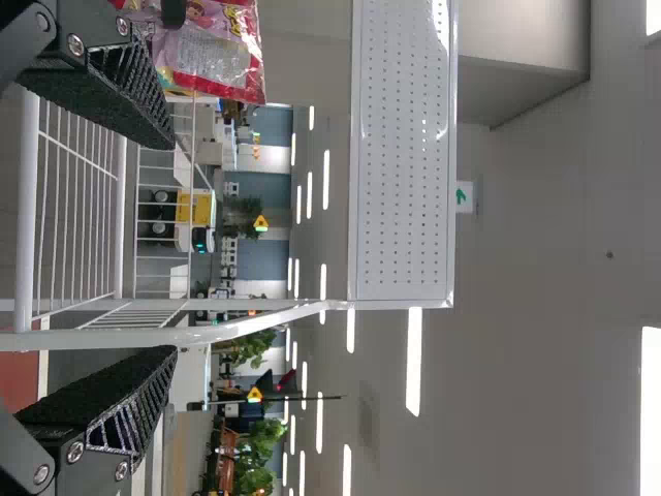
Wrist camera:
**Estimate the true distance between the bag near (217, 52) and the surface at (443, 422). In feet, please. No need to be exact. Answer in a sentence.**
Taking depth into account, the bag near (217, 52) and the surface at (443, 422) are 11 ft apart.

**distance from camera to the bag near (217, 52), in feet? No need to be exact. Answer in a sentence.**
Along the camera's viewing axis, the bag near (217, 52) is 2 ft out.

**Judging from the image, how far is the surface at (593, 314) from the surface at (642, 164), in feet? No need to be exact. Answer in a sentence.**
The real-world distance between the surface at (593, 314) and the surface at (642, 164) is approximately 2 ft.

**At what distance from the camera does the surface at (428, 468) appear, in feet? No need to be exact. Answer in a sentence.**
In camera coordinates, the surface at (428, 468) has a depth of 12 ft.

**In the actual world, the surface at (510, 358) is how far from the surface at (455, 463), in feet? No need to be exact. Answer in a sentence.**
The estimated distance from the surface at (455, 463) to the surface at (510, 358) is 4 ft.

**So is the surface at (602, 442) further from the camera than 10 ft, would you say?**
No

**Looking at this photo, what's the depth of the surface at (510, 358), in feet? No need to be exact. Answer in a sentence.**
From the viewpoint of this photo, the surface at (510, 358) is 8 ft away.

